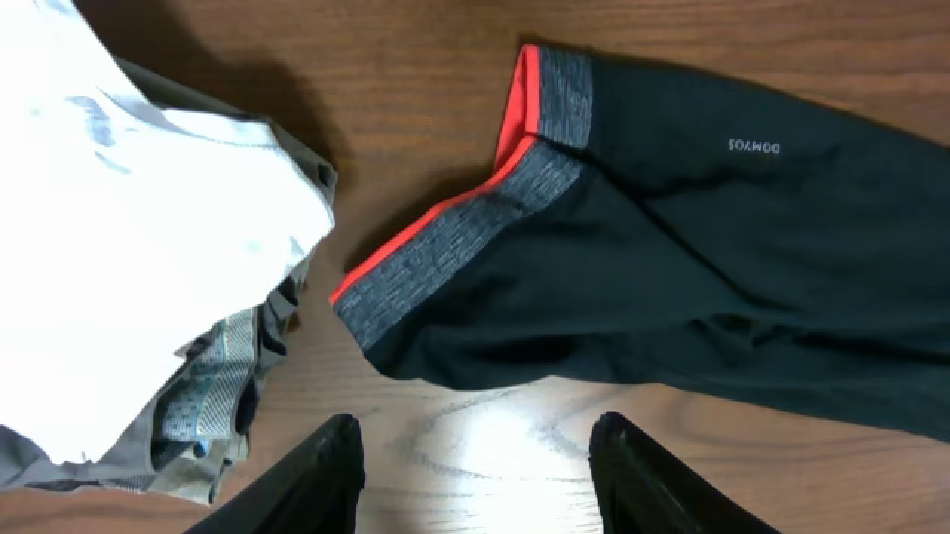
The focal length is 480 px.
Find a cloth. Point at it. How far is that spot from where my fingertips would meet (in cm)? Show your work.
Where the fingertips would meet: pixel (473, 438), depth ≈ 9.5 cm
Cloth: pixel (693, 245), depth ≈ 33.5 cm
Forward = object depth − fingertip depth = 33.5 − 9.5 = 24.0 cm
Right of the fingertips ≈ 15.1 cm
Down from the fingertips ≈ -4.9 cm
Straight-line distance = √(forward² + right² + down²) = √(24.0² + 15.1² + (-4.9)²) = 28.8 cm
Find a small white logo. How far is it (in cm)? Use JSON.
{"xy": [739, 146], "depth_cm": 35.5}
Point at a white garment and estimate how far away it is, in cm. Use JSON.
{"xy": [166, 215], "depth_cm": 24.0}
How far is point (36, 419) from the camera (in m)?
0.24
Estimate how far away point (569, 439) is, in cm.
37.4
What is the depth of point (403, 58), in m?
0.34
